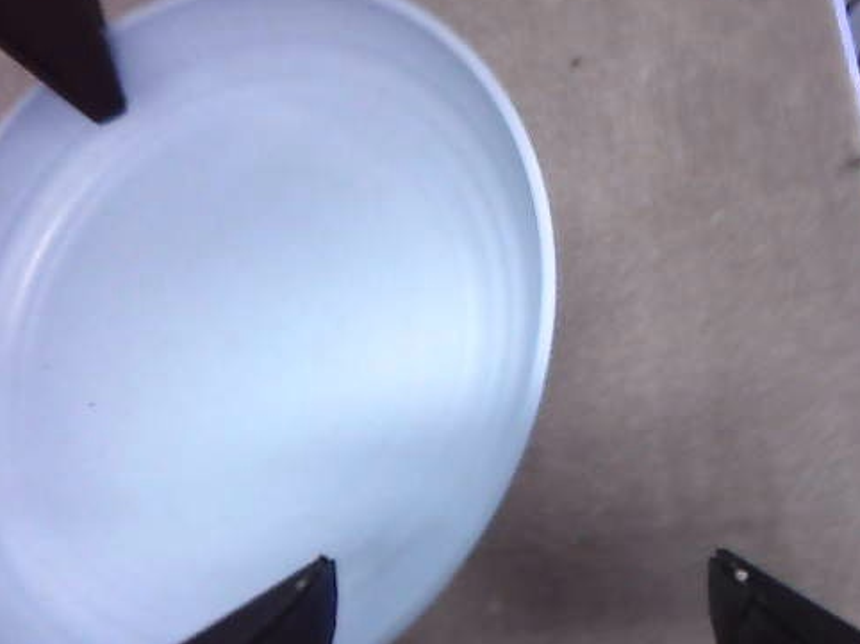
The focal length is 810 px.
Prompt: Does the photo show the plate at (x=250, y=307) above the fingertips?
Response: Yes

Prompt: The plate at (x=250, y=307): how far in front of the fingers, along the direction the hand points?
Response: 11cm

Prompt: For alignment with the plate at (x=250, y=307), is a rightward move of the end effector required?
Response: No

